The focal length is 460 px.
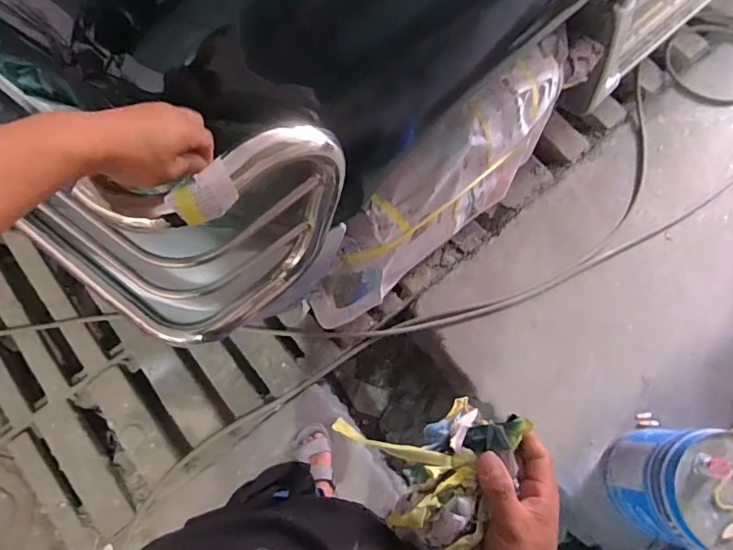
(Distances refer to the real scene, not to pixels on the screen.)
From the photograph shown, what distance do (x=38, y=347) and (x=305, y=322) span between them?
0.90 metres

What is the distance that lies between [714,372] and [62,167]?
6.025 ft

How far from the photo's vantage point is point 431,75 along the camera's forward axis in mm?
681

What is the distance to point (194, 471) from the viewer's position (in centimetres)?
136.2

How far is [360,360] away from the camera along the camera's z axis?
1.70m

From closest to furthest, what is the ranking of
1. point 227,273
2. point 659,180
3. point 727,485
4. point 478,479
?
point 478,479, point 227,273, point 727,485, point 659,180

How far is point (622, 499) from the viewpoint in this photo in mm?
1303

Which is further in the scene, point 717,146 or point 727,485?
point 717,146

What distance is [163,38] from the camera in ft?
1.60

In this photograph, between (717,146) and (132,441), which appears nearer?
(132,441)

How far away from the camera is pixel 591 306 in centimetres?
157.8

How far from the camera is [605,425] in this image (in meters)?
1.48

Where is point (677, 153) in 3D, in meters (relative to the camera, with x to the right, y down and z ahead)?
(1.146, -0.443, 1.776)

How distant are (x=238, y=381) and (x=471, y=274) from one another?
0.85m

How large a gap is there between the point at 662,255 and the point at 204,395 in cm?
159.0

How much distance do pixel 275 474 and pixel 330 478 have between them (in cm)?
84.3

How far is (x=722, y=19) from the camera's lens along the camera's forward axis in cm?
196.0

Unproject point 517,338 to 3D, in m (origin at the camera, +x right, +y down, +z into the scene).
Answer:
(0.510, 0.222, 1.584)

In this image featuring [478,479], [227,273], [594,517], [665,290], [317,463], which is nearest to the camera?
[478,479]

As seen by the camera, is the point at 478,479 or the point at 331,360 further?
the point at 331,360

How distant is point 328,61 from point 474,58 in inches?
9.21

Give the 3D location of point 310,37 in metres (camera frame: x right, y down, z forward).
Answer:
(-0.067, -0.273, 0.549)

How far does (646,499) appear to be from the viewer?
3.909 feet
